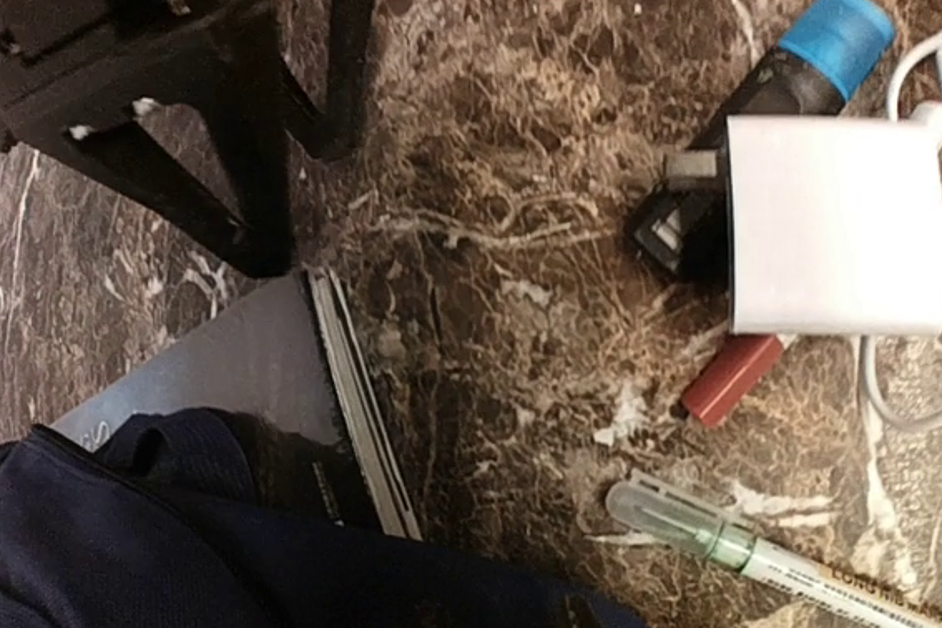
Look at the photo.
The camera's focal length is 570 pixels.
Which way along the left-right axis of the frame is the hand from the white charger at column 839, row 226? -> left
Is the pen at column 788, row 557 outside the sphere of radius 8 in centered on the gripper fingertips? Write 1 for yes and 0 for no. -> 0
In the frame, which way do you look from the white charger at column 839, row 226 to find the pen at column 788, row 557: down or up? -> down
